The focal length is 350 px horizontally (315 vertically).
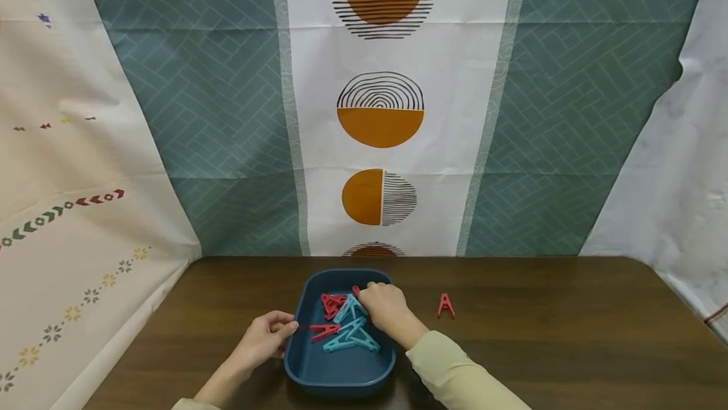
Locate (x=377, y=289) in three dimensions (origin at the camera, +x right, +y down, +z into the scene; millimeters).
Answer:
(22, 155, 582)

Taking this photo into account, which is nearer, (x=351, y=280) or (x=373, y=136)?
(x=373, y=136)

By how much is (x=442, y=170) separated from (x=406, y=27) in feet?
0.889

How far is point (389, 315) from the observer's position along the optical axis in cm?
52.2

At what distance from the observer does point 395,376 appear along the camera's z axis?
0.557 meters

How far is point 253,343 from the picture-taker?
0.495 m

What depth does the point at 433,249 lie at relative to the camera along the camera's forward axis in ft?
2.556

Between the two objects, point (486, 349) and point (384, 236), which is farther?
point (384, 236)

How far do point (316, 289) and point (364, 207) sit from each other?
0.654 ft

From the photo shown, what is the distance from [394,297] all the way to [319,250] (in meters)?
0.296

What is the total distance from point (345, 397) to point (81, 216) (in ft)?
1.740

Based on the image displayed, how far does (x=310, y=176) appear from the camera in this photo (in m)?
0.703

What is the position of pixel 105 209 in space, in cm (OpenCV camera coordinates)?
(-44.1, 0.9, 60.6)

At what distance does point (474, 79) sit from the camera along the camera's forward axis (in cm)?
56.0

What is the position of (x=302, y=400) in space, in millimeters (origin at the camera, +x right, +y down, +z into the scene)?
(-90, 319, 524)

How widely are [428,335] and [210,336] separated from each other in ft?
1.370

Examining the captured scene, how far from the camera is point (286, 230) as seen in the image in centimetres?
77.8

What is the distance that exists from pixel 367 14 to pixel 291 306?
601 millimetres

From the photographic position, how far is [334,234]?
0.775 meters

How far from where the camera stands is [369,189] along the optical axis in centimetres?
69.0
